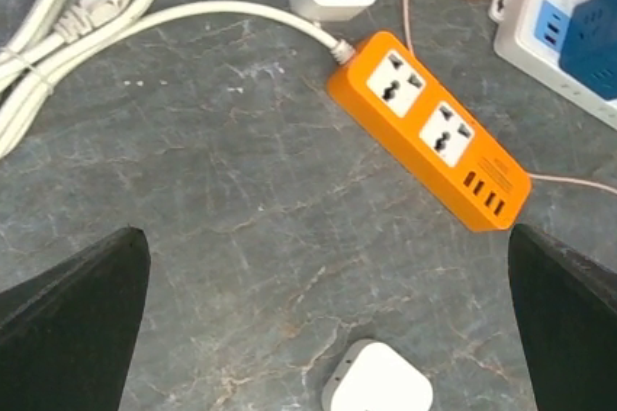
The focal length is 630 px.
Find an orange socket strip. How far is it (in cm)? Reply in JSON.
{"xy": [385, 89], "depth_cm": 40.6}
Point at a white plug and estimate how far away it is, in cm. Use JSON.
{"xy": [376, 389], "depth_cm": 39.4}
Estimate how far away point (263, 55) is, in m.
0.402
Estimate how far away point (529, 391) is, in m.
0.466
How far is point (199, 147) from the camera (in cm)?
37.8
